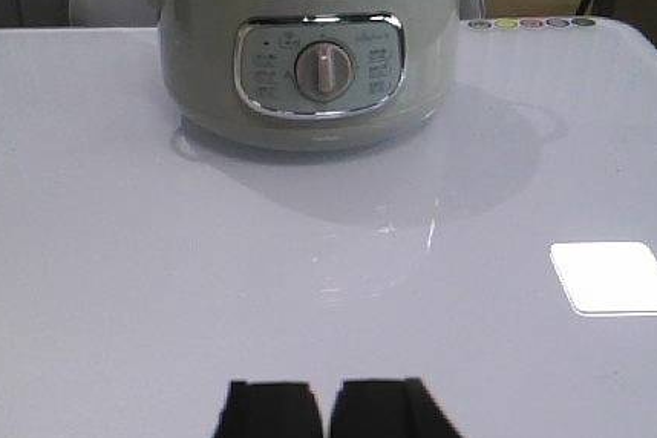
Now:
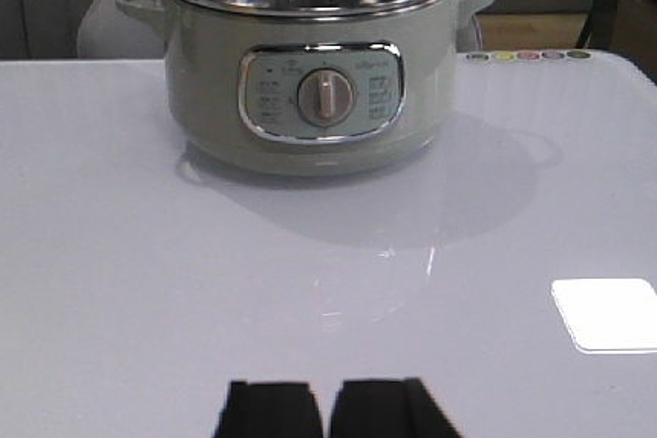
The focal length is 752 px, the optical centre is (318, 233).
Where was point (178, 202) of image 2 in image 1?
[174, 179]
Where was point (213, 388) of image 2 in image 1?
[212, 373]
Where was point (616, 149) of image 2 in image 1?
[621, 121]
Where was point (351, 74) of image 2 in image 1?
[351, 47]
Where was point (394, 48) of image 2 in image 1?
[394, 19]
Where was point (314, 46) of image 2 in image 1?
[312, 18]
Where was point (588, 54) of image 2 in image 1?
[593, 21]
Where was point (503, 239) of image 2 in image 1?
[505, 217]
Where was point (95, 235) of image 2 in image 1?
[89, 213]
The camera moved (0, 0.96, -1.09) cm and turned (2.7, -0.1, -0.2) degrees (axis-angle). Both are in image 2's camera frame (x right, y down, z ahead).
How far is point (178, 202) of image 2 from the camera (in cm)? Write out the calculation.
Match in image 1: (174, 179)
Lens distortion: small
Without the rotation = (174, 179) rotated by (-2.7, 0.1, 0.2) degrees = (176, 214)
Disparity in y = 214 − 202 = 12 px
Pixels from centre = 214 − 233 = -19 px
Depth = (focal length × move down − pixels from centre × move ahead) / disparity = (752 × 0.96 − (-19) × (-1.09)) / 12 = (721.92 − 20.71) / 12 = 701.21 / 12 = 58.4 cm
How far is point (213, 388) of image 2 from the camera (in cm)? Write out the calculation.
Match in image 1: (212, 373)
Lens distortion: small
Without the rotation = (212, 373) rotated by (-2.7, 0.1, 0.2) degrees = (212, 410)
Disparity in y = 410 − 388 = 22 px
Pixels from centre = 410 − 233 = 177 px
Depth = (focal length × move down − pixels from centre × move ahead) / disparity = (752 × 0.96 − 177 × (-1.09)) / 22 = (721.92 − (-192.93)) / 22 = 914.85 / 22 = 41.6 cm
